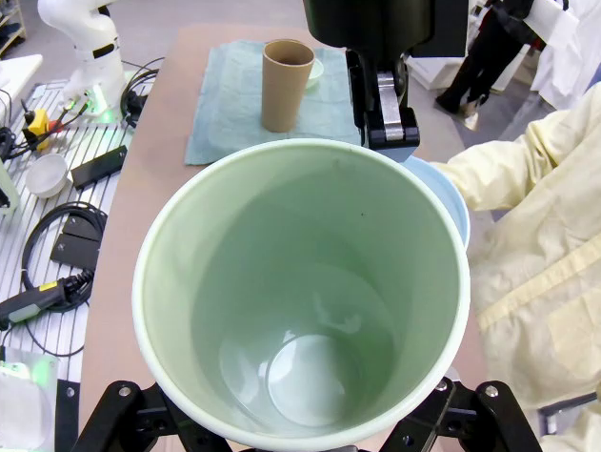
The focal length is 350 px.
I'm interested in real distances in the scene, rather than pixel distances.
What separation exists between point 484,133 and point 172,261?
8.812 ft

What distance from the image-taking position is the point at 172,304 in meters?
0.109

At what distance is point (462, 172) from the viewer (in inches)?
18.11

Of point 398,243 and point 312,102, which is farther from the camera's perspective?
point 312,102

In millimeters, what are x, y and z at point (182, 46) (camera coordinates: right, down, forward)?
(-301, -459, 766)

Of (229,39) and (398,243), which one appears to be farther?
(229,39)

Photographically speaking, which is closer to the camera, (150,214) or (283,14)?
(150,214)

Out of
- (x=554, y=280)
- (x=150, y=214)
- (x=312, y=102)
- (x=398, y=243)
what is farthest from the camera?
(x=312, y=102)

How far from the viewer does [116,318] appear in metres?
0.417

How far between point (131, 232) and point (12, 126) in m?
0.617

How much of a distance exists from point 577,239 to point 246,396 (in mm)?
458

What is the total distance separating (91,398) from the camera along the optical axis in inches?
13.94

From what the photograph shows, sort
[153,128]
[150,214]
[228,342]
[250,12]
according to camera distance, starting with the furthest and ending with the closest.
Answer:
[250,12] > [153,128] > [150,214] > [228,342]

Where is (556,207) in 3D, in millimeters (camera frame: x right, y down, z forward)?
(362, -28, 395)

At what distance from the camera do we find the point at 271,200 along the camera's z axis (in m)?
0.134

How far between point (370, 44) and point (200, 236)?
0.118 m

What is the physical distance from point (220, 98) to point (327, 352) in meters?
0.590

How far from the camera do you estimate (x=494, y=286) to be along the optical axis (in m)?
0.490

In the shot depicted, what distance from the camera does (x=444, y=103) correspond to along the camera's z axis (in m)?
2.307

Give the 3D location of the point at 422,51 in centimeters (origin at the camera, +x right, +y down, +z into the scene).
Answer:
(6.4, -9.2, 15.8)

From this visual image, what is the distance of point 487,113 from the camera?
2450 mm

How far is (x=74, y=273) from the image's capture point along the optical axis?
0.571 meters

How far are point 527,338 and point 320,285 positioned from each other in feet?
1.389
